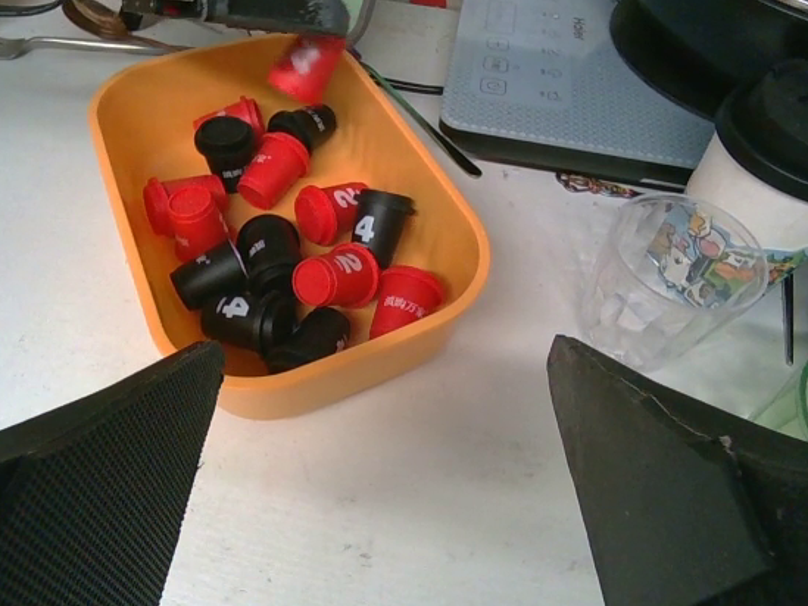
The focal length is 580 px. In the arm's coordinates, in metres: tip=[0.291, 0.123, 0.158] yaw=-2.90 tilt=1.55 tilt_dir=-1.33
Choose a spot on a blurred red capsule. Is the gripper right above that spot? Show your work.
Blurred red capsule: at (305, 69)
Spot straight below the gripper: (365, 522)
Gap right in the image ≈ -0.036 m
Gap up in the image ≈ 0.198 m
Image right, in the arm's axes = (cos(yaw), sin(yaw)) = (cos(-2.90), sin(-2.90)) = (-0.971, -0.239)
Image up, in the arm's axes = (-sin(yaw), cos(yaw)) = (0.239, -0.971)
Move = gap right × image right + gap up × image up = -0.036 × (-0.971, -0.239) + 0.198 × (0.239, -0.971) = (0.082, -0.184) m
Goal = tip + move = (0.291, 0.123) + (0.082, -0.184) = (0.373, -0.061) m
Distance to move = √(0.082² + (-0.184)²) = 0.201 m
Lined up (within 0.02 m)? 0.201 ≥ 0.02, so no
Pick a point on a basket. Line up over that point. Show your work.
Basket: at (337, 386)
Spot straight below the gripper: (365, 522)
Gap right in the image ≈ -0.014 m
Gap up in the image ≈ 0.051 m
Image right, in the arm's axes = (cos(yaw), sin(yaw)) = (cos(-2.90), sin(-2.90)) = (-0.971, -0.239)
Image up, in the arm's axes = (-sin(yaw), cos(yaw)) = (0.239, -0.971)
Move = gap right × image right + gap up × image up = -0.014 × (-0.971, -0.239) + 0.051 × (0.239, -0.971) = (0.026, -0.046) m
Goal = tip + move = (0.291, 0.123) + (0.026, -0.046) = (0.317, 0.077) m
Distance to move = √(0.026² + (-0.046)²) = 0.053 m
Lined up before the move (within 0.02 m)? 0.053 ≥ 0.02, so no
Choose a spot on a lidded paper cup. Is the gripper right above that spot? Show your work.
Lidded paper cup: at (779, 165)
Spot straight below the gripper: (365, 522)
Gap right in the image ≈ 0.184 m
Gap up in the image ≈ 0.124 m
Image right, in the arm's axes = (cos(yaw), sin(yaw)) = (cos(-2.90), sin(-2.90)) = (-0.971, -0.239)
Image up, in the arm's axes = (-sin(yaw), cos(yaw)) = (0.239, -0.971)
Move = gap right × image right + gap up × image up = 0.184 × (-0.971, -0.239) + 0.124 × (0.239, -0.971) = (-0.149, -0.164) m
Goal = tip + move = (0.291, 0.123) + (-0.149, -0.164) = (0.142, -0.041) m
Distance to move = √((-0.149)² + (-0.164)²) = 0.222 m
Lined up (within 0.02 m)? 0.222 ≥ 0.02, so no
